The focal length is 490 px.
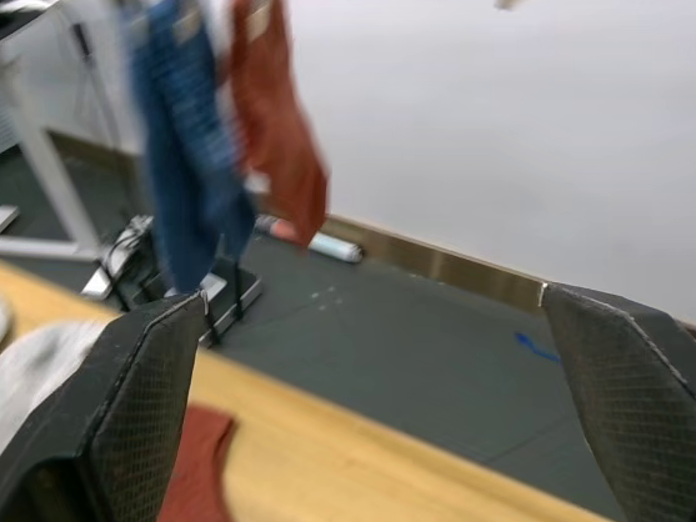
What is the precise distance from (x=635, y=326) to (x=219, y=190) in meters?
0.193

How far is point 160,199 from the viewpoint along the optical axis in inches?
9.96

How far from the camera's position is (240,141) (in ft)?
0.714

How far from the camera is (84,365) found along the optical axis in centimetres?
6.9

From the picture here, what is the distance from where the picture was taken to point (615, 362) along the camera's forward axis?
0.080 meters

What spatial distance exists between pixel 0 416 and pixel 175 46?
218 mm

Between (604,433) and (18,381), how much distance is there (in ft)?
0.993

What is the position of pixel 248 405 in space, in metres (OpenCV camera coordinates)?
(-0.055, 0.079, 0.265)

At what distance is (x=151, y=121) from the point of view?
223mm

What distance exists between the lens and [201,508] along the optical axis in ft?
0.737

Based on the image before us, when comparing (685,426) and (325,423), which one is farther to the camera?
(325,423)

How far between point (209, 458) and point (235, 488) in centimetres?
2.0

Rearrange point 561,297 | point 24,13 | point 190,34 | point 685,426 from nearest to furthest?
point 685,426 < point 561,297 < point 190,34 < point 24,13

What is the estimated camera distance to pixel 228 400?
10.55 inches

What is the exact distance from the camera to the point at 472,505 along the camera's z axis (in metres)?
0.223

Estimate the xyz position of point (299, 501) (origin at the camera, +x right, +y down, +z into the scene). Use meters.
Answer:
(-0.023, 0.112, 0.227)

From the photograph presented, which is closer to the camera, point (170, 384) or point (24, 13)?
point (170, 384)

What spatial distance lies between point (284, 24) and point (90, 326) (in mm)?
218

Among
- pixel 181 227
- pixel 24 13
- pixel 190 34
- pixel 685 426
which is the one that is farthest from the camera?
pixel 24 13

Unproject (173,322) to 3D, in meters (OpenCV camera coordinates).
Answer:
(-0.031, 0.011, 0.085)

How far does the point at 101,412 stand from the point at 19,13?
1.158m

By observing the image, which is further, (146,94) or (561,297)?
(146,94)

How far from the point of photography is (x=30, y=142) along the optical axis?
3.323 ft
